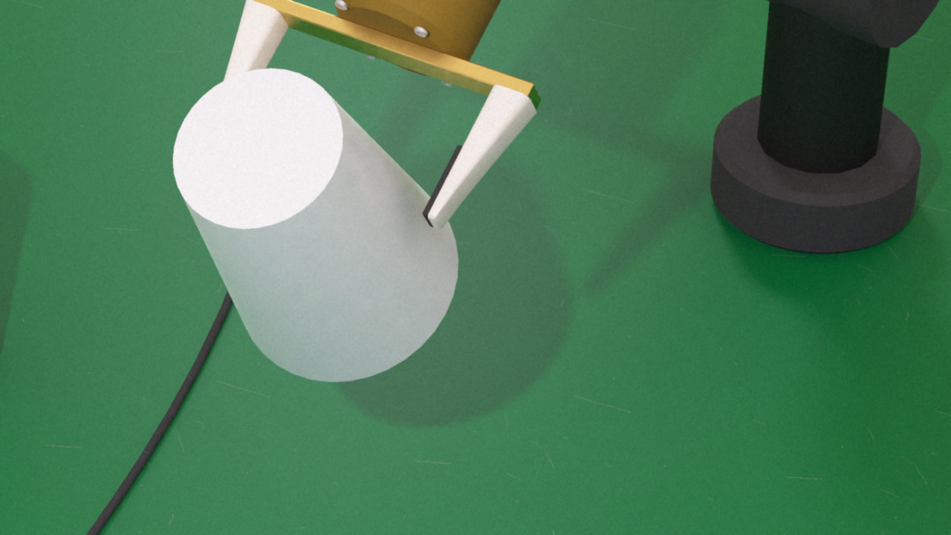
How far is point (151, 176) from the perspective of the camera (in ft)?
4.341

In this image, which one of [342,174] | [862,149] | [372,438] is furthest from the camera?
[862,149]

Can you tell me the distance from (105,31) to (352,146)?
1.750 ft

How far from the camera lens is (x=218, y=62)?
1407 millimetres

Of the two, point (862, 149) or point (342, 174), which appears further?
point (862, 149)

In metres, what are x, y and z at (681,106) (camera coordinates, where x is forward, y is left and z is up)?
(1.379, -0.106, 0.083)

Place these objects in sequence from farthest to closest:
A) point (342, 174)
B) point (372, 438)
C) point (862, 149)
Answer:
point (862, 149)
point (372, 438)
point (342, 174)

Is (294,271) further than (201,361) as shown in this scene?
No

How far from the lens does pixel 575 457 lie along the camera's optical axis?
1158 mm

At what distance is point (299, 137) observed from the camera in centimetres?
92.3

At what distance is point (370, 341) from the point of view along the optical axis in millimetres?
986

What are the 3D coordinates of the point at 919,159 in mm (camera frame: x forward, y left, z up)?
(1287, -214, 52)

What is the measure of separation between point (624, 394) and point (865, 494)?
0.392 ft

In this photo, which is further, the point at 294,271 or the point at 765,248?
the point at 765,248

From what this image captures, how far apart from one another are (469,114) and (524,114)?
1.321ft

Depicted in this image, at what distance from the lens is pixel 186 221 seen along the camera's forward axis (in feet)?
4.244

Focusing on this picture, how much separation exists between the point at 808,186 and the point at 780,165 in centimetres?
2.1

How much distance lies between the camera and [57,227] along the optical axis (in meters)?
1.288

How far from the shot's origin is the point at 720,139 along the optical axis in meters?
1.295

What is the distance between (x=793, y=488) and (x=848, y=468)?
0.094 feet

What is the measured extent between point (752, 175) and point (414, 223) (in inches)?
13.05

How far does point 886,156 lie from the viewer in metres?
1.283

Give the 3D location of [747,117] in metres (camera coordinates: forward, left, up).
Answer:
(1.308, -0.133, 0.073)
